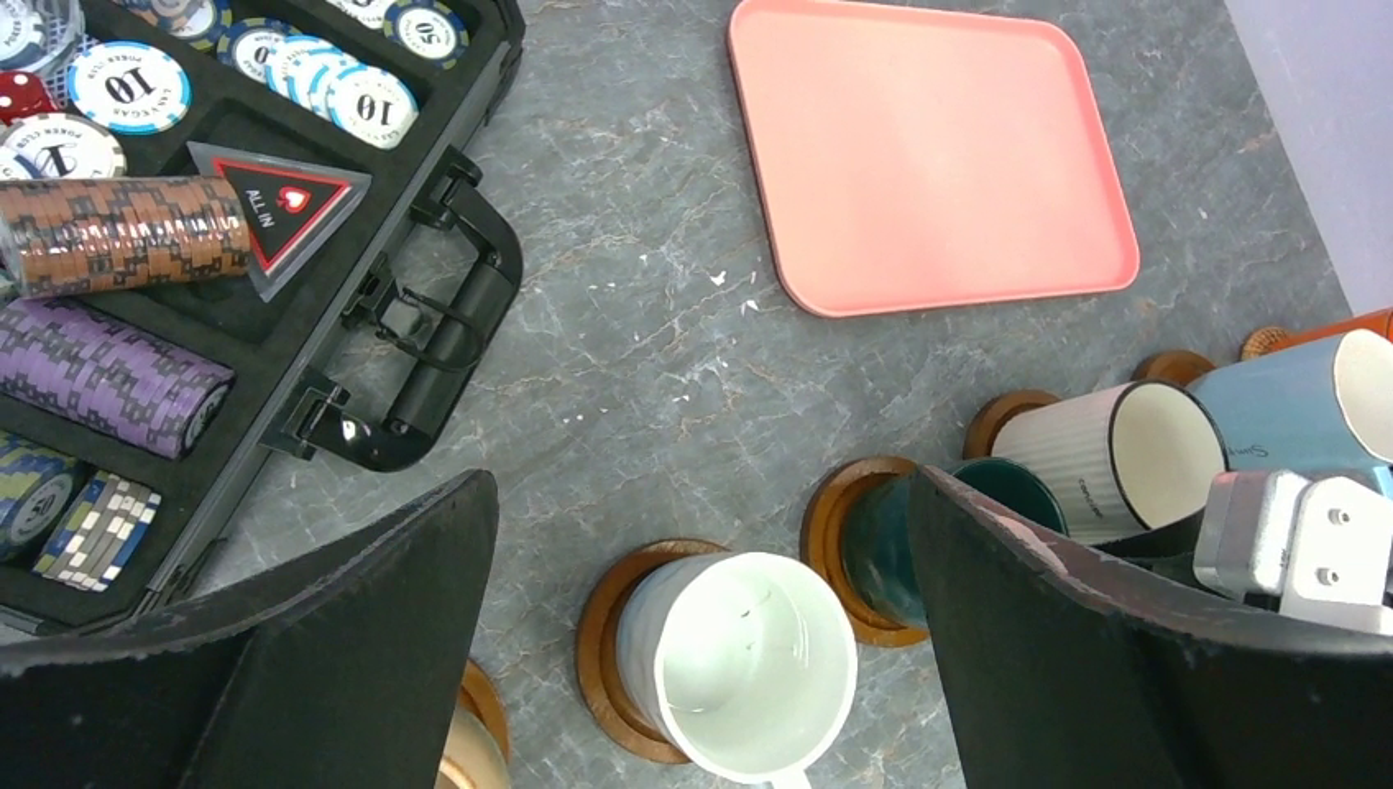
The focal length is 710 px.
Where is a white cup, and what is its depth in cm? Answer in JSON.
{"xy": [738, 645], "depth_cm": 36.8}
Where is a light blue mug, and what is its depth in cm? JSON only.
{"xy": [1298, 403], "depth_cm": 42.8}
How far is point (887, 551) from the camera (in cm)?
36.3
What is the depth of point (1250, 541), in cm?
22.5
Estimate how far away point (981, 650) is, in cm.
10.9
